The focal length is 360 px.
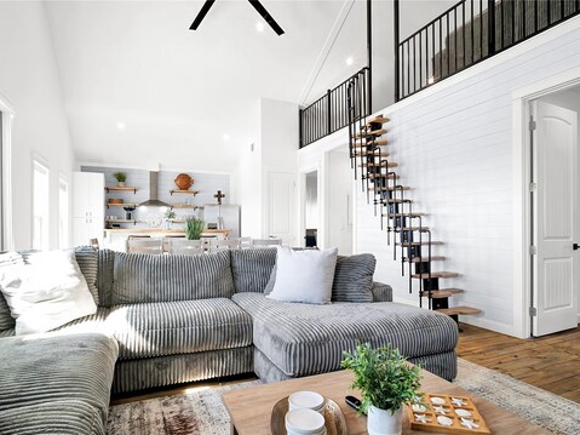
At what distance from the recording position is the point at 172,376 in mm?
2311

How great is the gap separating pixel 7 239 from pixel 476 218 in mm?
4870

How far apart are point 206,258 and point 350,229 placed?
433 centimetres

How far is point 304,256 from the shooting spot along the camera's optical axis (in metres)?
2.94

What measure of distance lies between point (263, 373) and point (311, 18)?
17.2ft

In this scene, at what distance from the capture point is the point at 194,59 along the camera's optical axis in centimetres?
595

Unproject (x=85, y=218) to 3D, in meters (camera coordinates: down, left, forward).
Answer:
(0.02, 4.42, 7.61)

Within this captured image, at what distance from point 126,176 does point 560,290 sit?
8.62m

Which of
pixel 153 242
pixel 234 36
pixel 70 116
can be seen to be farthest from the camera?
pixel 70 116

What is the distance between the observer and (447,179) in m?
4.30

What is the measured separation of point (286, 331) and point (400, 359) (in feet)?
3.40

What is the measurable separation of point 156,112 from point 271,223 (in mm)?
3231

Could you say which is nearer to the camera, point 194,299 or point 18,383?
point 18,383

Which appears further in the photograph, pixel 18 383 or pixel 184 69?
pixel 184 69

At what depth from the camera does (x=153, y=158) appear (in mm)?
8667

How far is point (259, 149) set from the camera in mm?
7152

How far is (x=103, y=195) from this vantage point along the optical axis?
7883 mm

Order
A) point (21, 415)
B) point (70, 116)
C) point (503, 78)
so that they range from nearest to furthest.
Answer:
point (21, 415) → point (503, 78) → point (70, 116)

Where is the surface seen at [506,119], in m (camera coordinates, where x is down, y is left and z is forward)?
(-0.98, -2.17, 3.63)

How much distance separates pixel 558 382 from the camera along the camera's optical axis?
2.54m

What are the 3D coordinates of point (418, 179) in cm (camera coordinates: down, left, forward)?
(-49, -168, 472)

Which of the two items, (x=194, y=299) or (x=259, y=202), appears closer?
(x=194, y=299)

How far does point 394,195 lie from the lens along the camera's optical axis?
4.88m
